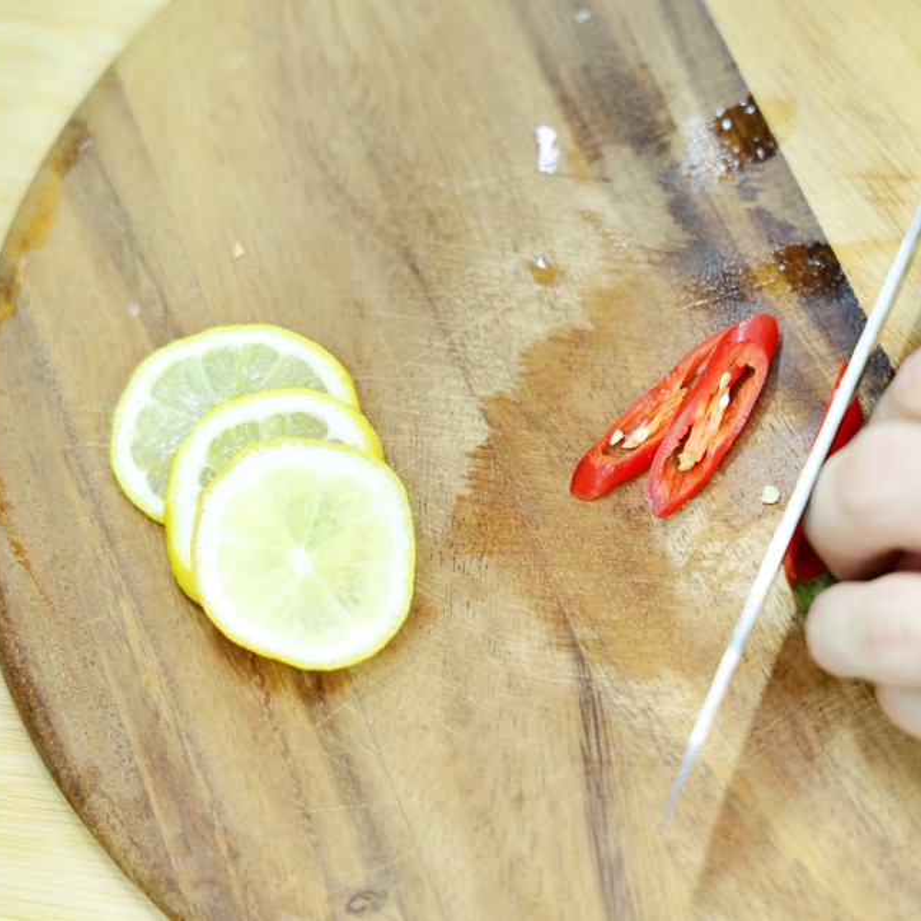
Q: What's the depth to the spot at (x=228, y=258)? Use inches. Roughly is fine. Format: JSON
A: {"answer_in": 16}
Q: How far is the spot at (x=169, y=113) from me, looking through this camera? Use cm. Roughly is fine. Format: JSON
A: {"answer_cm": 42}
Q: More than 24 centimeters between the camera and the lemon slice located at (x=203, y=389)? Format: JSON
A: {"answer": true}
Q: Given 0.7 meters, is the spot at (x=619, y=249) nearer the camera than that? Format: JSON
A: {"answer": true}
